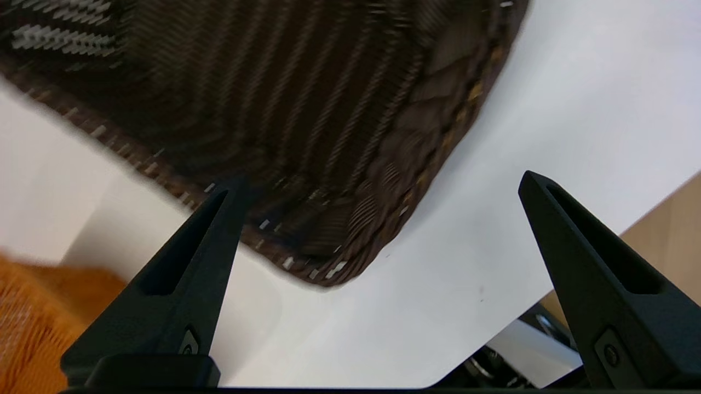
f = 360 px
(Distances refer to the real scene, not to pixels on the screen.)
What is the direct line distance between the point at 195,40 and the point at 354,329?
approx. 285 mm

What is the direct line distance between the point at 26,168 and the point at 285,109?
approx. 292 mm

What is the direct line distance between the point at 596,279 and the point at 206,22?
approx. 321 mm

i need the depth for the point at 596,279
approx. 84 mm

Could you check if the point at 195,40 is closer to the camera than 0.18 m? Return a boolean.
false

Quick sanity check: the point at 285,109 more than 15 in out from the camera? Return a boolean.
false

